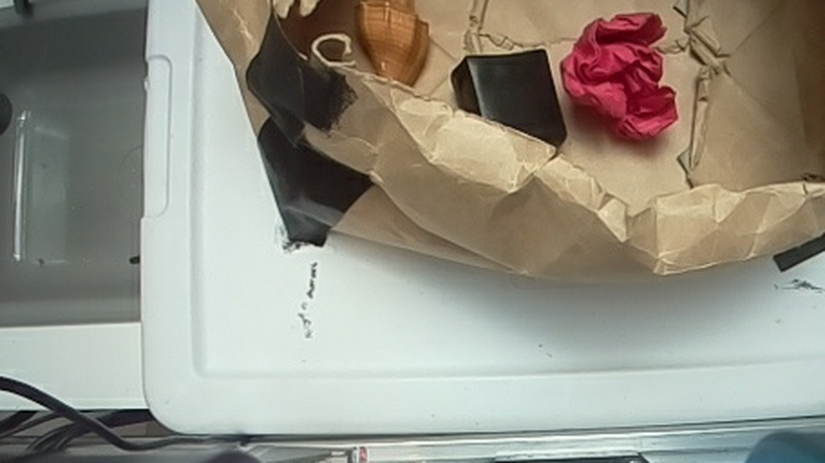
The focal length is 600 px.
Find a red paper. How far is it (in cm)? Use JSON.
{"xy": [623, 75], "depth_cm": 26.3}
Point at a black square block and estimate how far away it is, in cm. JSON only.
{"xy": [512, 85], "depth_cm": 27.2}
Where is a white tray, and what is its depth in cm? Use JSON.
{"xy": [558, 342], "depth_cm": 28.4}
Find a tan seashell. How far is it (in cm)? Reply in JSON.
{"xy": [389, 29], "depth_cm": 27.8}
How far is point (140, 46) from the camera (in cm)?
30.1
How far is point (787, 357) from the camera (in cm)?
28.2
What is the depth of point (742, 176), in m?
0.289
